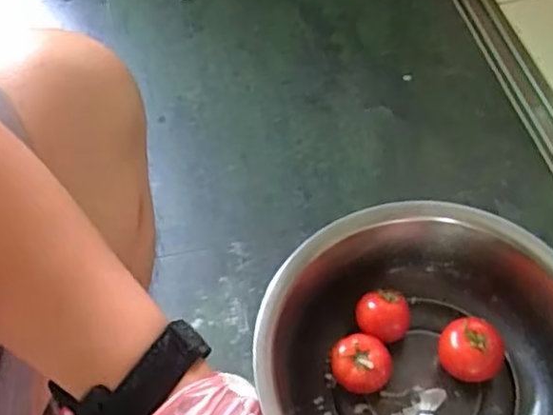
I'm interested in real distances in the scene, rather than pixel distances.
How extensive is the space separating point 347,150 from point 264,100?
161mm

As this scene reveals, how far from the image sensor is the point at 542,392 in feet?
2.476

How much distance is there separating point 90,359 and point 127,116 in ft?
0.549

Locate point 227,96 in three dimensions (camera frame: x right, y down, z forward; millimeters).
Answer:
(-78, -178, 1062)

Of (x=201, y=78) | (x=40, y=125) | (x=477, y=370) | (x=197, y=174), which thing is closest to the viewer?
(x=40, y=125)

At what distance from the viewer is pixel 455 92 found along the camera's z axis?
1046 mm

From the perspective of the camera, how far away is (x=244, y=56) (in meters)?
1.107

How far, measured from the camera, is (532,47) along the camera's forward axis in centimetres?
112.8

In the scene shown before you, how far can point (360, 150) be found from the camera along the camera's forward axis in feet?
3.280

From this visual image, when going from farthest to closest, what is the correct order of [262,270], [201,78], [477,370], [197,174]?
[201,78]
[197,174]
[262,270]
[477,370]

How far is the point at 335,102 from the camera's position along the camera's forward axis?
1055mm

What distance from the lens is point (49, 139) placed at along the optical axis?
0.394m

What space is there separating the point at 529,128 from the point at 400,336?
42.2 cm

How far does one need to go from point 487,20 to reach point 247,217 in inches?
22.91

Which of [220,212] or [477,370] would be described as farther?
[220,212]

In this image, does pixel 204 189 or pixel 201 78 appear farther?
pixel 201 78

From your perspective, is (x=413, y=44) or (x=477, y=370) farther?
(x=413, y=44)

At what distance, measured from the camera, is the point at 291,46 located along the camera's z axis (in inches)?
44.48

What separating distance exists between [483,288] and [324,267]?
0.200 metres

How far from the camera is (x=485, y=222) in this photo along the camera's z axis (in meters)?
0.787

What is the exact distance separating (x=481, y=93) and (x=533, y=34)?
203 mm

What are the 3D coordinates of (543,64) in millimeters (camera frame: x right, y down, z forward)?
(455, -244, 1115)

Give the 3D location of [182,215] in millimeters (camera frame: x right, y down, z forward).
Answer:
(-132, 11, 934)
